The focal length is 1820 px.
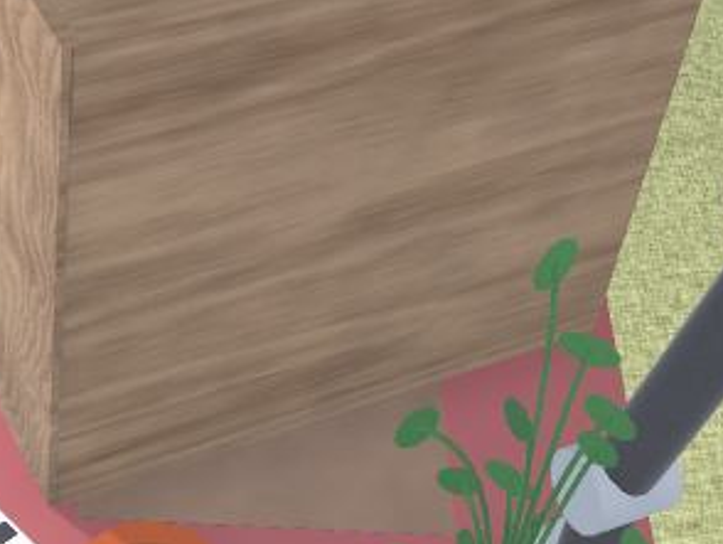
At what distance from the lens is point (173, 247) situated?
1.237 m

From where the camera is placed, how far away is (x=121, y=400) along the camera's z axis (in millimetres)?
1327

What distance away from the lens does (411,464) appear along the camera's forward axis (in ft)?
4.774

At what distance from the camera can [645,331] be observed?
2759 millimetres

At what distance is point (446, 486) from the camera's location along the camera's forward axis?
1.081m

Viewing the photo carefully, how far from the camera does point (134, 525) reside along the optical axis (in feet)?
4.424

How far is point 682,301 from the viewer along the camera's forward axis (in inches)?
110.82

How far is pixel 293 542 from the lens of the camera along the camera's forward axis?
4.551 ft

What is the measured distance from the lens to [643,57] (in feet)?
4.426
